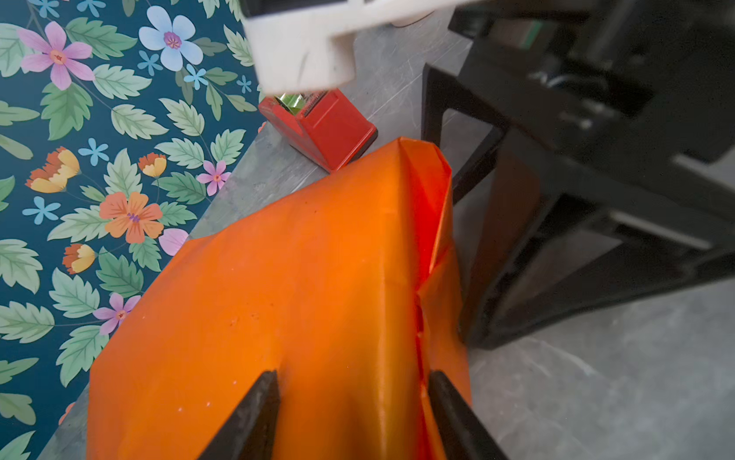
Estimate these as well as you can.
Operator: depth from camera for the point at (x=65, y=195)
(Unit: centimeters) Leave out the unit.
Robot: 38.4
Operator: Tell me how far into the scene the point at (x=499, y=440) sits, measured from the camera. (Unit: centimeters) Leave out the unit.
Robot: 12.4
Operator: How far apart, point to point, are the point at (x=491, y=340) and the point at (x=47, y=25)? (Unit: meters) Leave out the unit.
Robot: 0.605
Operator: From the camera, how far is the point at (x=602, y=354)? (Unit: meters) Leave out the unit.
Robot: 0.120
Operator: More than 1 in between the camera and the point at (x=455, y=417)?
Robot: Yes
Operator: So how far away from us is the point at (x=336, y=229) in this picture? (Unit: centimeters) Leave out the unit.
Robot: 12.4
